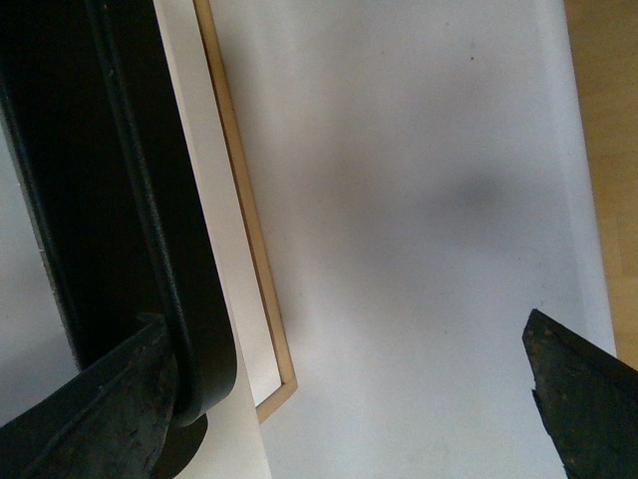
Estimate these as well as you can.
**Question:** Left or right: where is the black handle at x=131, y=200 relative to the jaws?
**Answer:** Hmm, left.

